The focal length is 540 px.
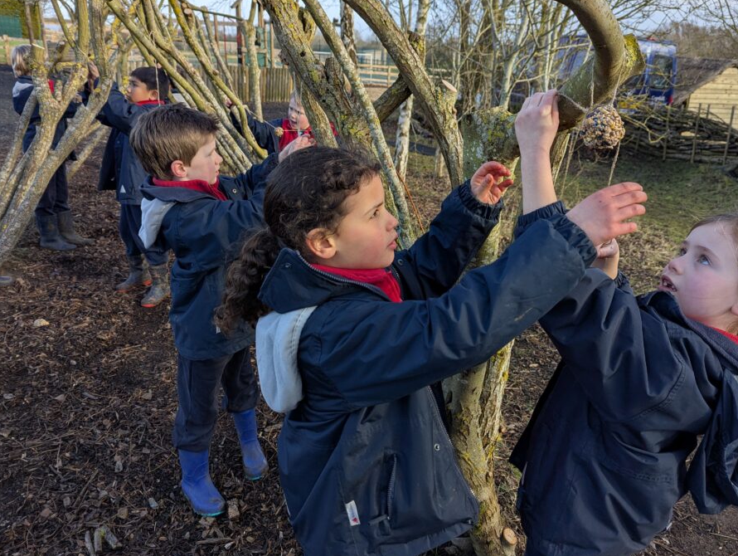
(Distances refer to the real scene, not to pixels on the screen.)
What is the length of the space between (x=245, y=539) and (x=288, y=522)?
0.20 meters

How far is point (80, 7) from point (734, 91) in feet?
48.2

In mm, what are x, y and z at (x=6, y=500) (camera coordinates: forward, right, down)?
(2561, -1685, 1035)

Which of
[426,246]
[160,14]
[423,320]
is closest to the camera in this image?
[423,320]

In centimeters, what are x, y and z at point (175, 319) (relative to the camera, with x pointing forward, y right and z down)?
(232, -82, 17)

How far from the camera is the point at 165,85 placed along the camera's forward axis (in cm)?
442

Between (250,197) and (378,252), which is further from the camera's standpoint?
(250,197)

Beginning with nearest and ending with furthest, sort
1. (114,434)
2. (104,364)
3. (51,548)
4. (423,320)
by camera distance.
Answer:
(423,320) → (51,548) → (114,434) → (104,364)

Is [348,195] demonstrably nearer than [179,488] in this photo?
Yes

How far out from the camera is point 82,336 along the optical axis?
3974 mm

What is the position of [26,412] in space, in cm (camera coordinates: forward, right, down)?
(315, -196, 77)

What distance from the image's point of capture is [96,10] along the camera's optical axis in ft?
11.7

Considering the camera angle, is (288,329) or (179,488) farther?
(179,488)

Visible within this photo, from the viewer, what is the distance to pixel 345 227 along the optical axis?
4.42ft

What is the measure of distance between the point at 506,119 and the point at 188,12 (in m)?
4.12

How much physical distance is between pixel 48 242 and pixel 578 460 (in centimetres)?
548

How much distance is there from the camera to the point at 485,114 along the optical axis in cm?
149

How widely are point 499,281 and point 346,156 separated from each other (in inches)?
23.2

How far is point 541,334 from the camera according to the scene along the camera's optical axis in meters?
4.25

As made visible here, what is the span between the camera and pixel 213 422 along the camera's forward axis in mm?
2444

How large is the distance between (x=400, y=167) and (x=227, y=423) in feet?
9.33

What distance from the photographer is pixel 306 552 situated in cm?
151

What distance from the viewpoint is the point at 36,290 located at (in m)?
4.57
